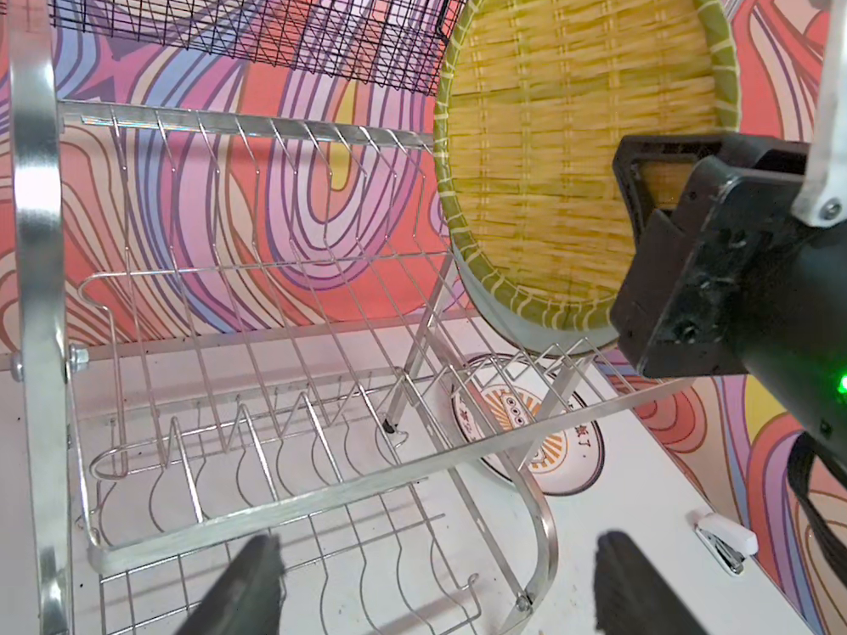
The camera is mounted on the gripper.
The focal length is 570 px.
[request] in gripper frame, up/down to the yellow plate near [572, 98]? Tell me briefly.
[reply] Looks like 2.3 cm up.
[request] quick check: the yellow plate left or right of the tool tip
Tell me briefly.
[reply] Right.
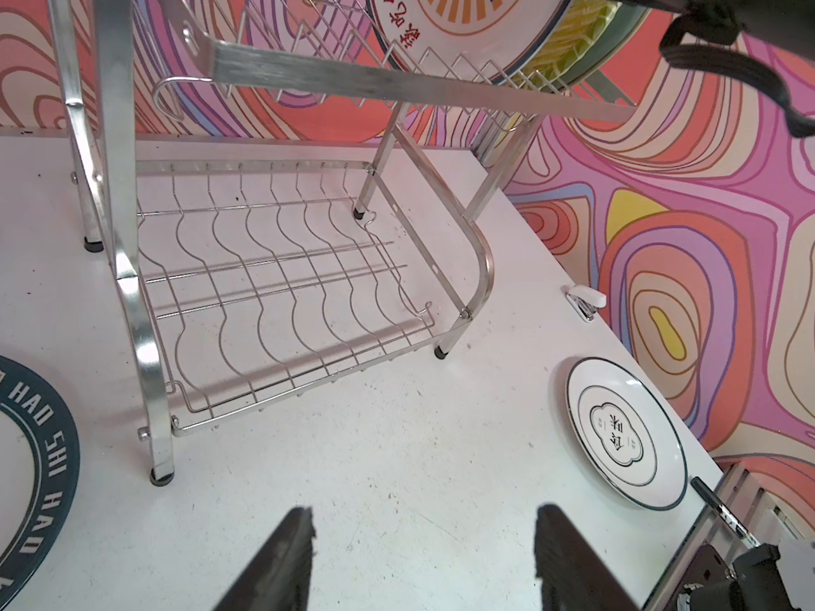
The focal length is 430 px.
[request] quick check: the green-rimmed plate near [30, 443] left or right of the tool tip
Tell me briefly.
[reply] Left.
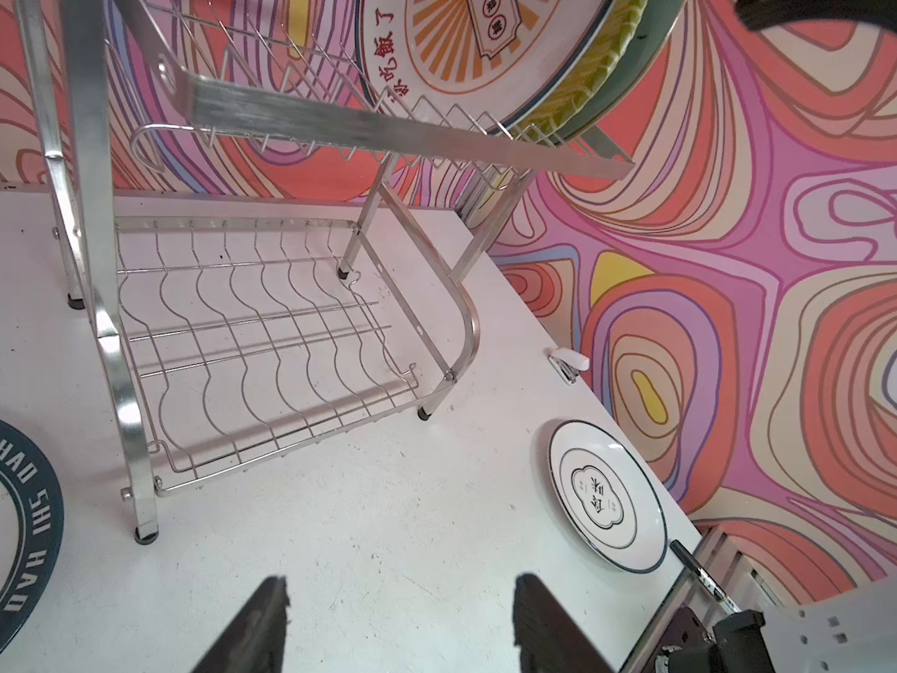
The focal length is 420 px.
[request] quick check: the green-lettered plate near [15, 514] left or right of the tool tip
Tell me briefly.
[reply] Left.
